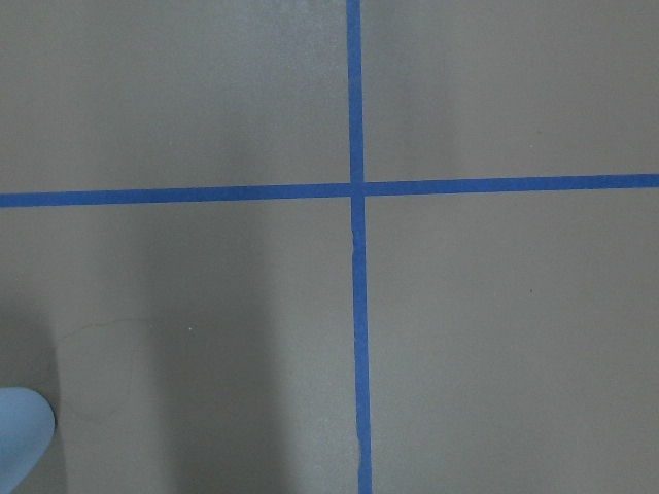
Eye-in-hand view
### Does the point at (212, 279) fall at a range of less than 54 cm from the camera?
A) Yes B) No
A

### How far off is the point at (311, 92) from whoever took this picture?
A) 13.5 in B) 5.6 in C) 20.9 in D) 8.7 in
A

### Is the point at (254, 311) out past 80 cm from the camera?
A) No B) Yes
A

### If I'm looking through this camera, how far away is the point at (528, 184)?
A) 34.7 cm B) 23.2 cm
A

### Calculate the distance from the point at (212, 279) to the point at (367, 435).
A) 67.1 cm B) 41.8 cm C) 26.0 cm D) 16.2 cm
D

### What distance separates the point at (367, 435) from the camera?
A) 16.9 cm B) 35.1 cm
B

